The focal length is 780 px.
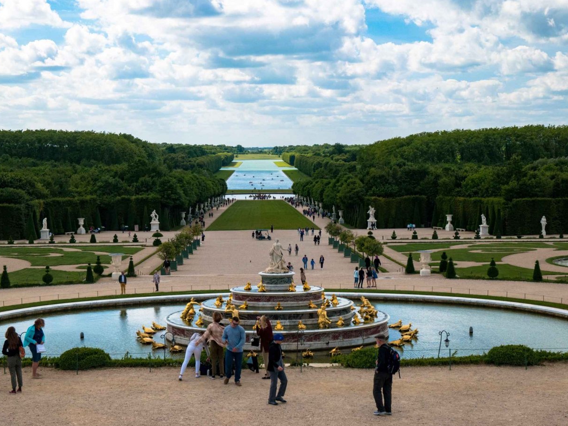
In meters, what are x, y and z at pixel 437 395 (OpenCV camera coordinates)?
(3.47, 4.14, 17.77)

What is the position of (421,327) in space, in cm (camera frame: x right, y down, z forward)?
(509, 424, 2911)

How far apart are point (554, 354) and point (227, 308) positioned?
10.6m

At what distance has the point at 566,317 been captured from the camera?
30103 millimetres

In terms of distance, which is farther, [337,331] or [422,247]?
[422,247]

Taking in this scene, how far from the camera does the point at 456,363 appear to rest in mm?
21315

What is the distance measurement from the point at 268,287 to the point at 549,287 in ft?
56.1

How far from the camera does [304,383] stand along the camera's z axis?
19.0m

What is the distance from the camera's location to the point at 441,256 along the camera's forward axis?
52739 millimetres

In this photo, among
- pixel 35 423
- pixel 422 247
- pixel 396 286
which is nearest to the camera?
pixel 35 423

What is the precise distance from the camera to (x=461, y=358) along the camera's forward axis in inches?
841

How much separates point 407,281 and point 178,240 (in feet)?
63.3

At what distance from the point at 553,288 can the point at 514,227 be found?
127 ft

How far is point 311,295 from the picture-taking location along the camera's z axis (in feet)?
89.5

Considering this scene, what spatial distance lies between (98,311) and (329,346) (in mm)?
11933

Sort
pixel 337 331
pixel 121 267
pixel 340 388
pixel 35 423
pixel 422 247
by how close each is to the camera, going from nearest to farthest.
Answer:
pixel 35 423 < pixel 340 388 < pixel 337 331 < pixel 121 267 < pixel 422 247

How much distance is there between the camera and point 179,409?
1651 cm

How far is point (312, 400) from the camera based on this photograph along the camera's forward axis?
17265 millimetres

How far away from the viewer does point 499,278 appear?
139 feet

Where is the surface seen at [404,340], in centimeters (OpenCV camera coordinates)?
(404, 428, 2633)

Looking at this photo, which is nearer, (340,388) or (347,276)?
(340,388)

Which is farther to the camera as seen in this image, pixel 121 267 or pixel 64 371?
pixel 121 267

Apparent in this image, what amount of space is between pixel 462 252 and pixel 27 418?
151ft
